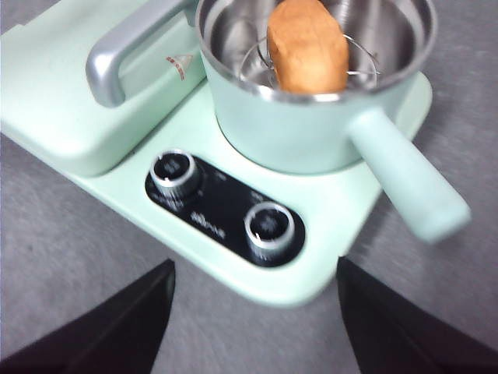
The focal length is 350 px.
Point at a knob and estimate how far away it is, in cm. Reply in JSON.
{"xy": [175, 174], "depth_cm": 25.7}
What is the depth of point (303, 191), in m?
0.268
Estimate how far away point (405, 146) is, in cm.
20.6
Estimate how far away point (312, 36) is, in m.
0.228
